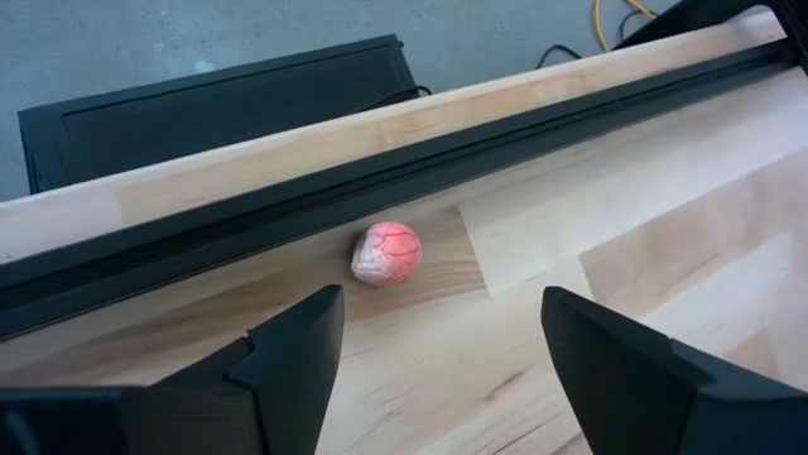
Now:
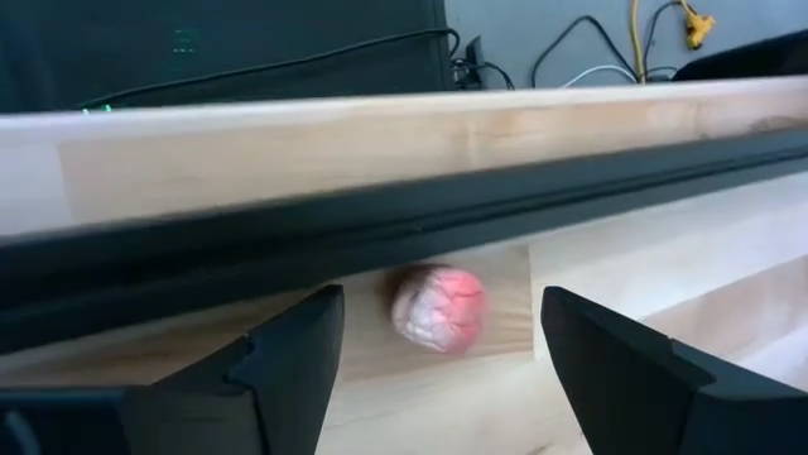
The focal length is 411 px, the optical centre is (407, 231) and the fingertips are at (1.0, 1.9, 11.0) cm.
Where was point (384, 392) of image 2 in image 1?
[362, 333]
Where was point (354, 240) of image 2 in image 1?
[308, 208]
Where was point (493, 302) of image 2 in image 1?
[437, 252]
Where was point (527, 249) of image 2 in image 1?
[457, 208]
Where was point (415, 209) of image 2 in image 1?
[345, 181]
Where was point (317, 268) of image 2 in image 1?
[286, 230]
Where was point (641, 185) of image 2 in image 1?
[527, 136]
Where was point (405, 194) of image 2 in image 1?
[335, 172]
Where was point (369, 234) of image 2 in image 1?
[317, 202]
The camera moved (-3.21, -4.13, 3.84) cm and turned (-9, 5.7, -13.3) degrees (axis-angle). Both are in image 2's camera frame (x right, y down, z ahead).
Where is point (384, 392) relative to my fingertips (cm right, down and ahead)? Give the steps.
Same point in image 1: (362, 333)
Lens distortion: small
Without the rotation = (362, 333) rotated by (9, -5.7, 13.3) degrees = (307, 251)
Parallax in y = 251 - 392 = -141 px
Pixels from centre = 251 - 231 = 20 px
Depth = (focal length * move down - pixels from centre * move ahead) / parallax = (411 * (-4.13) - 20 * 3.84) / (-141) = (-1697.43 - 76.8) / (-141) = -1774.23 / (-141) = 12.6 cm
Right of the camera = (x - centre x) * depth / focal length = (384 - 407) * 12.6 / 411 = -0.7 cm
Down from the camera = (y - centre y) * depth / focal length = (392 - 231) * 12.6 / 411 = 4.9 cm
From the fingertips = (right, down, depth) - fingertips = (-0.7, 4.9, 12.6) - (1.0, 1.9, 11.0) = (-1.7, 3.0, 1.6) cm
Is that point where the fingertips would close? no
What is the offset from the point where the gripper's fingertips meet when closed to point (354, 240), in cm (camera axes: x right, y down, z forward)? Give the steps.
Same point in image 1: (308, 208)
Lens distortion: small
Without the rotation = (308, 208) rotated by (9, -5.7, 13.3) degrees = (277, 112)
Parallax in y = 112 - 240 = -128 px
Pixels from centre = 112 - 231 = -119 px
Depth = (focal length * move down - pixels from centre * move ahead) / parallax = (411 * (-4.13) - (-119) * 3.84) / (-128) = (-1697.43 - (-456.96)) / (-128) = -1240.47 / (-128) = 9.7 cm
Right of the camera = (x - centre x) * depth / focal length = (354 - 407) * 9.7 / 411 = -1.3 cm
Down from the camera = (y - centre y) * depth / focal length = (240 - 231) * 9.7 / 411 = 0.2 cm
From the fingertips = (right, down, depth) - fingertips = (-1.3, 0.2, 9.7) - (1.0, 1.9, 11.0) = (-2.3, -1.7, -1.3) cm
Is that point where the fingertips would close? no
